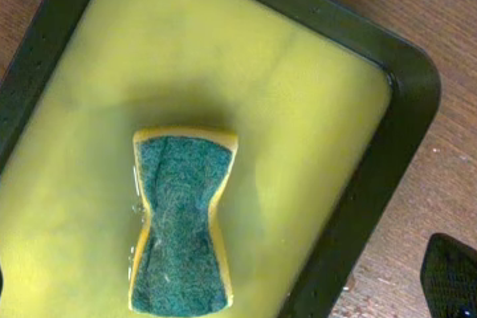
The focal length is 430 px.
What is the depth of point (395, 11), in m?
0.245
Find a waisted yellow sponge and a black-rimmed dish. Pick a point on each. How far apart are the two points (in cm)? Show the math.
Waisted yellow sponge: at (182, 220), depth ≈ 21.2 cm
Black-rimmed dish: at (41, 68), depth ≈ 22.2 cm
Difference in the image plane ≈ 10.6 cm
Depth difference = 22.2 - 21.2 = 1.0 cm
Straight-line distance = √(difference in the image plane² + depth difference²) = √(10.6² + 1.0²) = 10.6 cm
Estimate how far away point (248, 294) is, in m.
0.243
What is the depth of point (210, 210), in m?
0.217
